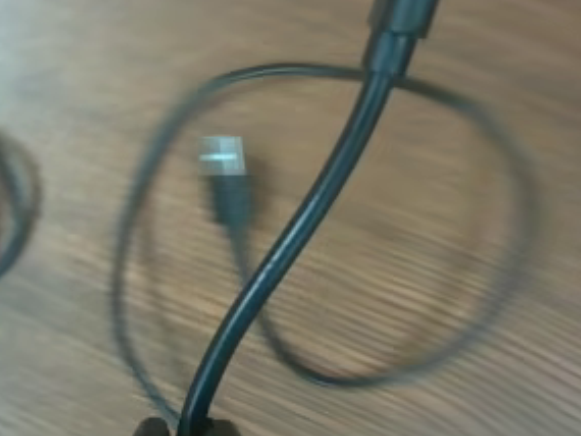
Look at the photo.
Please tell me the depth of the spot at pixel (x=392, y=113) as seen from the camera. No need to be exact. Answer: Roughly 22 cm
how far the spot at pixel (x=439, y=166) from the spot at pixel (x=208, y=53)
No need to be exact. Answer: Roughly 8 cm
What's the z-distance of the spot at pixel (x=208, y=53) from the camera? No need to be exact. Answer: Roughly 22 cm
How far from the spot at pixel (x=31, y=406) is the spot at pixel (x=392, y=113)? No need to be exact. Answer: Roughly 16 cm
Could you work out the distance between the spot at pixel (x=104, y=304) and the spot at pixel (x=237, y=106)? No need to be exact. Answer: Roughly 8 cm
